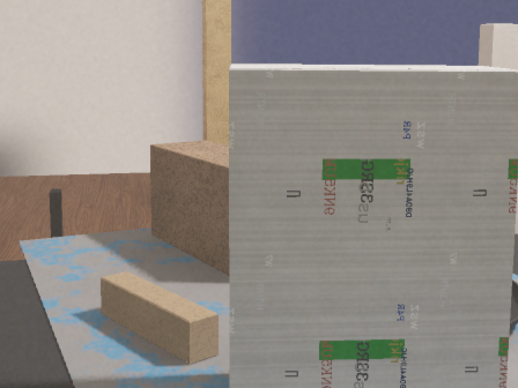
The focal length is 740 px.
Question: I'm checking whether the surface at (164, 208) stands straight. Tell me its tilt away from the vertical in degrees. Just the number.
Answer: 0

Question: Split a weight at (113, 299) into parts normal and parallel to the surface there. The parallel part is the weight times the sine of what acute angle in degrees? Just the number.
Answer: 90

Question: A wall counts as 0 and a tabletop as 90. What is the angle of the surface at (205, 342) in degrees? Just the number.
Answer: 0

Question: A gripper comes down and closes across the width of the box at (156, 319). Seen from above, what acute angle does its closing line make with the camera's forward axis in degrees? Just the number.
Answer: 50

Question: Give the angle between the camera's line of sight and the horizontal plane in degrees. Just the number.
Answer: 12

